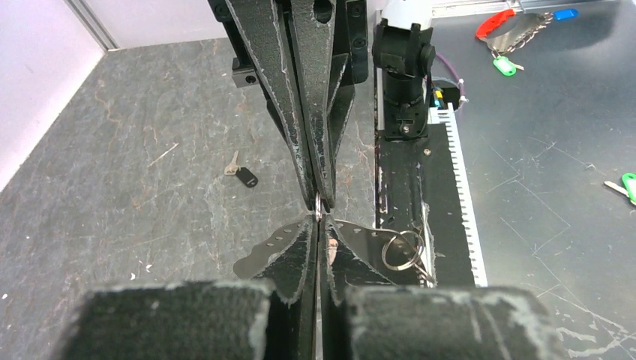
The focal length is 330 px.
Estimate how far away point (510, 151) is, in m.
0.489
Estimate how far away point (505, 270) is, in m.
0.394
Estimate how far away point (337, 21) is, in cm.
15.2
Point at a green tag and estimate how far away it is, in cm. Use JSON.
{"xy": [502, 63], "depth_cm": 59.1}
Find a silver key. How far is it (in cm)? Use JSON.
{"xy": [232, 168], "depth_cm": 55.3}
